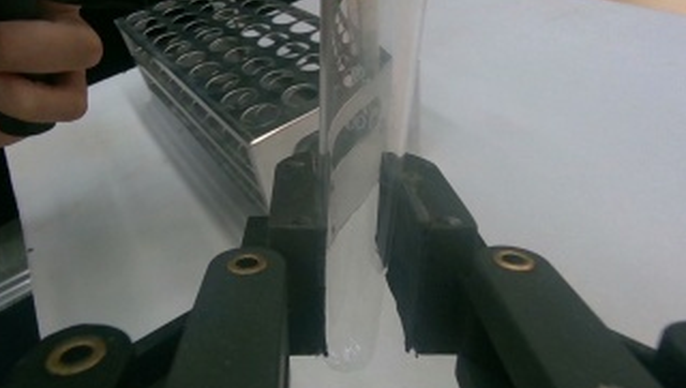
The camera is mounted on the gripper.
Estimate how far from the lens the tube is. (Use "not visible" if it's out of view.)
Maybe 70 mm.
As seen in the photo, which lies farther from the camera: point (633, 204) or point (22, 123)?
That's point (633, 204).
